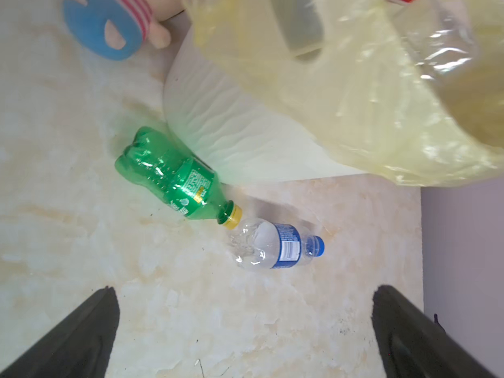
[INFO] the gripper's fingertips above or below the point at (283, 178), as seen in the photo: Below.
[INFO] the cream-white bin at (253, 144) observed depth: 242 millimeters.
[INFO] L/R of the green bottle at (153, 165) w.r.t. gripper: Left.
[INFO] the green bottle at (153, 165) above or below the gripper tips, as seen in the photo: Above.
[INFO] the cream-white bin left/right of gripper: Right.
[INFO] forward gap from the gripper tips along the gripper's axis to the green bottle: 195 millimeters.
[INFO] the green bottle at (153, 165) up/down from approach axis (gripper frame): Down 58 millimeters.
